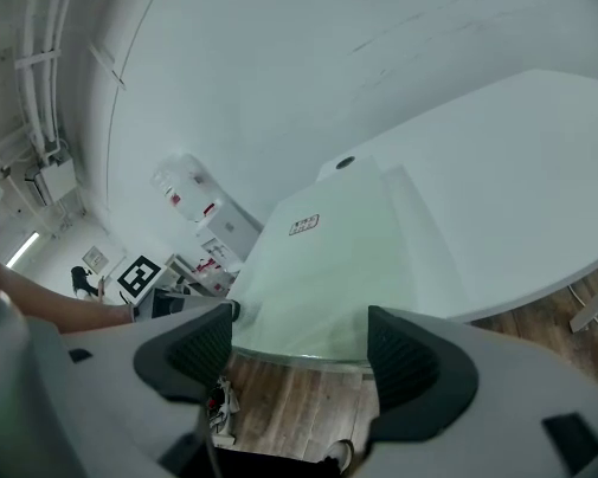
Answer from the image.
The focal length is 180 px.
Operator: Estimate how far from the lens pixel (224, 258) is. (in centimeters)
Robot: 123.9 cm
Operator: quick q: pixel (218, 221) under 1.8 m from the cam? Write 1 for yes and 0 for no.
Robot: 1
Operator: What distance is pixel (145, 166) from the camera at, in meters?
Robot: 1.210 m
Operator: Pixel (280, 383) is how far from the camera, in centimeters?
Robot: 90.6 cm
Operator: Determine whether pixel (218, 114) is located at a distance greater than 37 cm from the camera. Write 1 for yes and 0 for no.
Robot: 1
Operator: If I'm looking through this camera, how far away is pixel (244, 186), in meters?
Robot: 1.093 m
